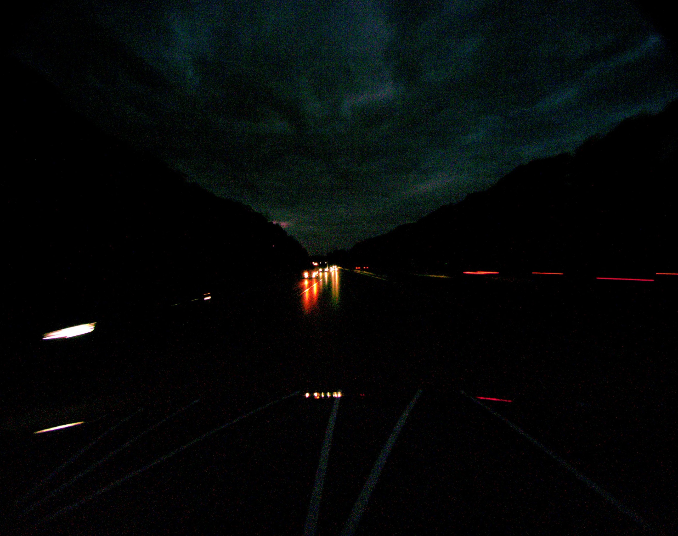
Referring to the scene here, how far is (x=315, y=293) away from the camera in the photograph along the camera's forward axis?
1536 centimetres

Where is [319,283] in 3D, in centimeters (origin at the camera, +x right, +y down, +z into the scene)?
(-213, 135, 2439)

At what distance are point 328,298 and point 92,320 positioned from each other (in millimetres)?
9620

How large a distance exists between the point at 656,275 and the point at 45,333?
23596 millimetres

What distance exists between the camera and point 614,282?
46.9 feet

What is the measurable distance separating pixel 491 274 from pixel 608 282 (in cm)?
653

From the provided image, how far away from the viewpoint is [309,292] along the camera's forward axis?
652 inches

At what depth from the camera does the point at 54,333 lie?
3.70 meters

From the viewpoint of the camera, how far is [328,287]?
19.4m

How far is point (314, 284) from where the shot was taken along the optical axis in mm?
23409

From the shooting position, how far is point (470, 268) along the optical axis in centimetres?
4307

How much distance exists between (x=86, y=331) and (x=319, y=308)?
6.87 metres

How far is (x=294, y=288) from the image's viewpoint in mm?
19828

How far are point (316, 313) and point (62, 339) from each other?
6.10 m

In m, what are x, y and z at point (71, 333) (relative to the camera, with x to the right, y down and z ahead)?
(-4.19, 0.98, 3.71)

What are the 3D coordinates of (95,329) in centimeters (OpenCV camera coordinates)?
(-397, 96, 386)

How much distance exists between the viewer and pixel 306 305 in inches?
416
